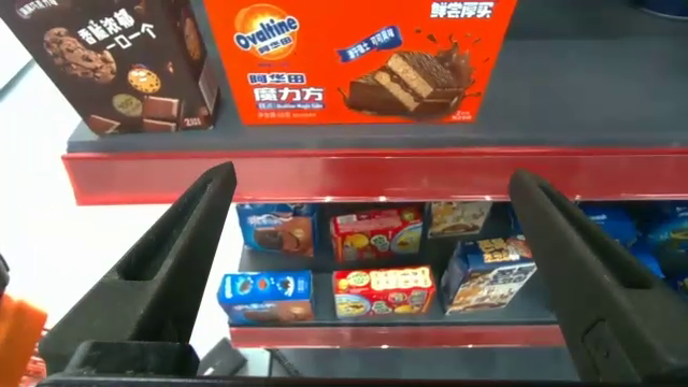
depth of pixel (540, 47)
Around 31.8 centimeters.

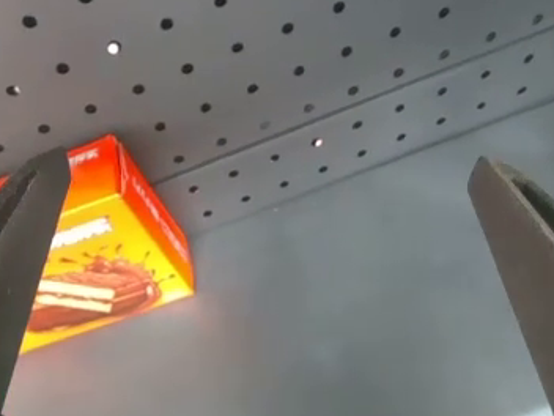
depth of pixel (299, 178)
Around 31.1 centimeters.

